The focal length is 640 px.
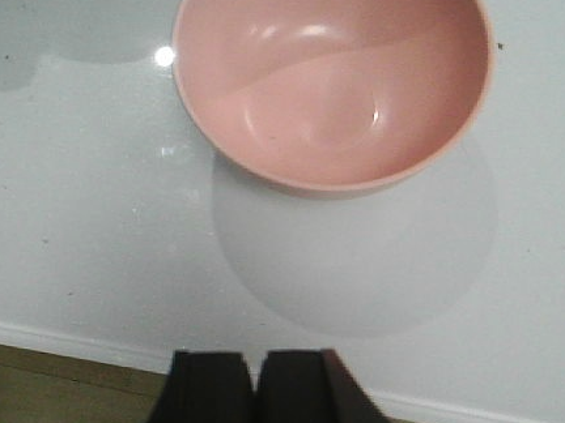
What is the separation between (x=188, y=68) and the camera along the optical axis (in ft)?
0.927

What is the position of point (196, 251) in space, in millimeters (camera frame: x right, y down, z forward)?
(-41, 19, 306)

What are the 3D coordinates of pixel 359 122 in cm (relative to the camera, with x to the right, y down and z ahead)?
(3.8, -4.5, 32.6)

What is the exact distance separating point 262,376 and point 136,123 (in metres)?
0.247

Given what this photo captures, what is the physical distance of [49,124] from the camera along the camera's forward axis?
1.072 ft

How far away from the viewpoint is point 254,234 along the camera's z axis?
1.015 feet

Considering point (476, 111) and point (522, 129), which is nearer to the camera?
point (476, 111)

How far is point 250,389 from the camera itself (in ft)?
0.322

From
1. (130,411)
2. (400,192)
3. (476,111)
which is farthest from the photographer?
(130,411)

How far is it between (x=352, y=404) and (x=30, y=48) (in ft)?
1.020

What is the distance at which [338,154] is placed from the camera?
32.4 cm

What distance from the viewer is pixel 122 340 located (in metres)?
0.290

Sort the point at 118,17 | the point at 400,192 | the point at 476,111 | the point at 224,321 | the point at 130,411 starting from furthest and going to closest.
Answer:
the point at 130,411 > the point at 118,17 > the point at 400,192 > the point at 224,321 > the point at 476,111

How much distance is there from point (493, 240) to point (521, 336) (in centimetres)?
4.5

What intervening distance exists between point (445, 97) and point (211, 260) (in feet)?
0.429

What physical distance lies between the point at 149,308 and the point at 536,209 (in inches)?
7.44

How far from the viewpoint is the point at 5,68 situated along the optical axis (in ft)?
1.106

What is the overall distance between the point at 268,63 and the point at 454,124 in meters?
0.100

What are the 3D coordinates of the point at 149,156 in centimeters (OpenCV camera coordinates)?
(-6.7, -2.8, 32.2)

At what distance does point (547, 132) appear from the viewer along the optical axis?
330 mm

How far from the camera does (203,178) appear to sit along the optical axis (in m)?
0.319

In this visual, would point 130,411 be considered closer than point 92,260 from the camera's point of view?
No

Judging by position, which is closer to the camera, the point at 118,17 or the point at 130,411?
the point at 118,17
